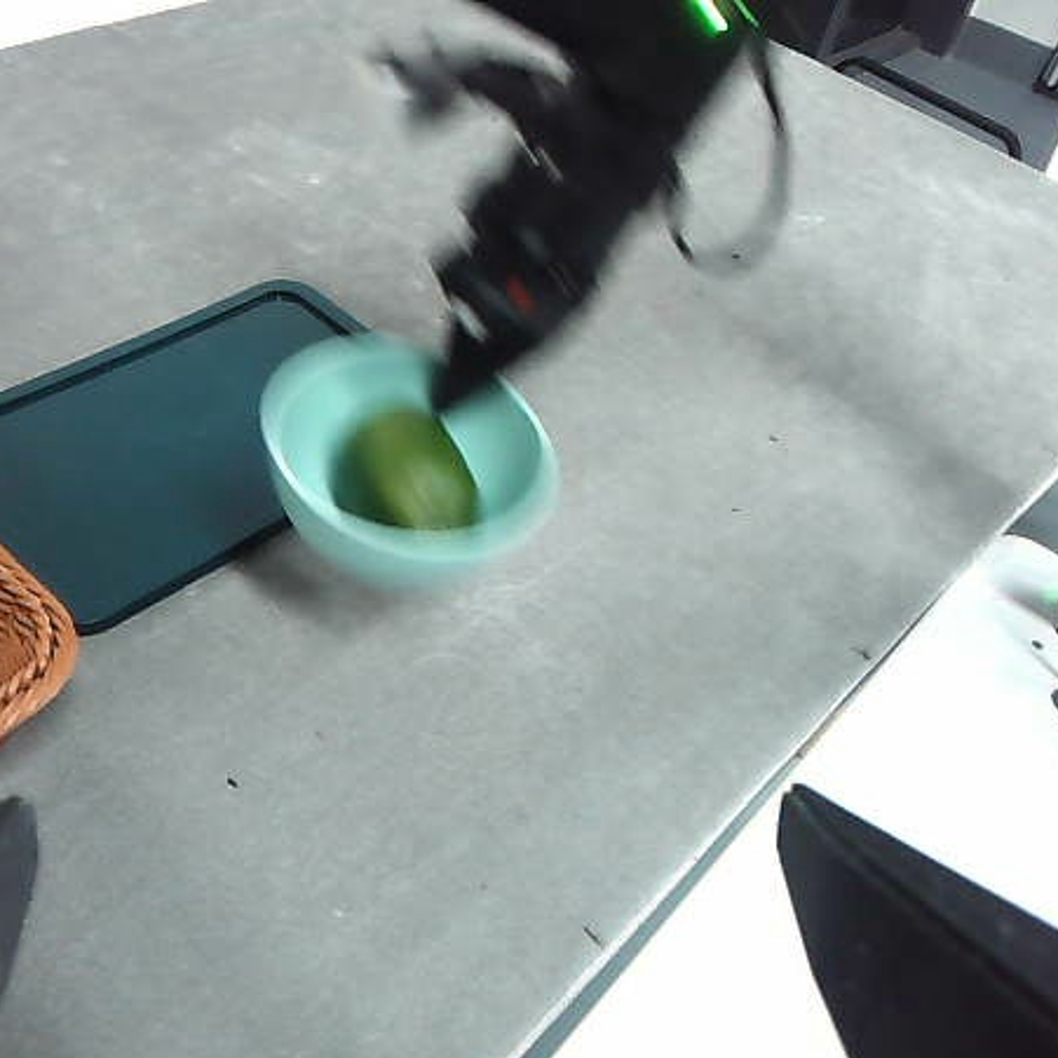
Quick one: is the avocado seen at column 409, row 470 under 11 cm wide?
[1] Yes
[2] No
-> 1
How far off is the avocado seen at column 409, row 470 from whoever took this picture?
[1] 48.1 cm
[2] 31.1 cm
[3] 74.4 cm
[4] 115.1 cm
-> 1
